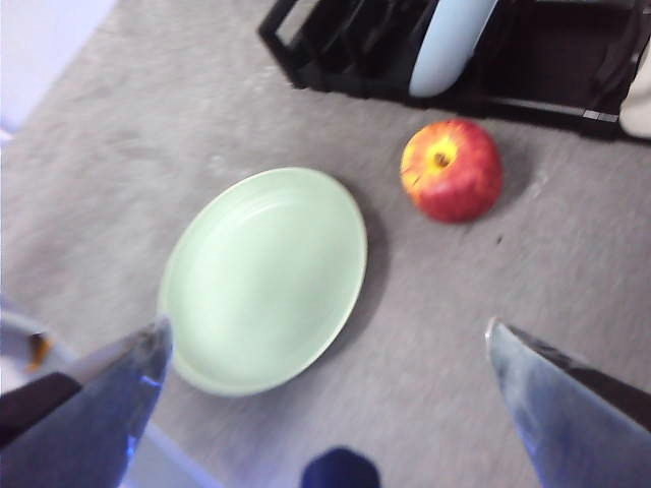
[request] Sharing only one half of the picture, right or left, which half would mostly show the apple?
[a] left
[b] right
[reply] [b] right
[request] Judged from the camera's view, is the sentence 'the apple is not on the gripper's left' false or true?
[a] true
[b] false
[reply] [a] true
